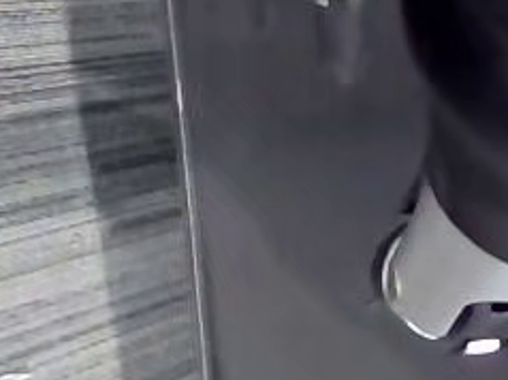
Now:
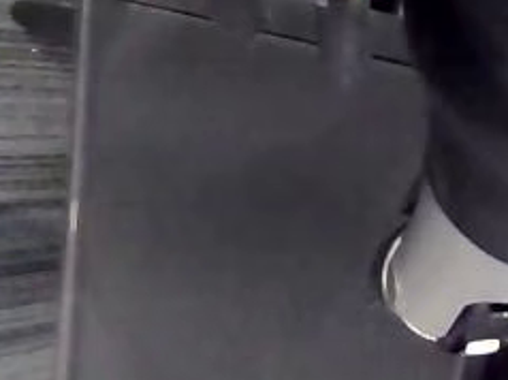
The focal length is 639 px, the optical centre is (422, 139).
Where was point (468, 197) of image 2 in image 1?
on the gripper
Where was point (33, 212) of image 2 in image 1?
[136, 109]
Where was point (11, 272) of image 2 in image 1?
[128, 165]
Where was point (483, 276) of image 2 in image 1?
on the gripper
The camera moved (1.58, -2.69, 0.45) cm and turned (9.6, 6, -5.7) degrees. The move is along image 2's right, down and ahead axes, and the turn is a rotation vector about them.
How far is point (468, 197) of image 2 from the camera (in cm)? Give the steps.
Match in image 1: it moves with the camera, so can't triangulate
Estimated depth ≈ 8.6 cm
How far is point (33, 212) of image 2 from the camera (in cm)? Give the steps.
Match in image 1: (136, 109)
Lens distortion: small
Without the rotation = (136, 109) rotated by (-9.6, -6, 5.7) degrees = (50, 184)
Disparity in y = 184 − 212 = -28 px
Pixels from centre = 184 − 139 = 45 px
Depth = (focal length × move down − pixels from centre × move ahead) / disparity = (639 × (-2.69) − 45 × 0.45) / (-28) = (-1718.91 − 20.25) / (-28) = -1739.16 / (-28) = 62.1 cm
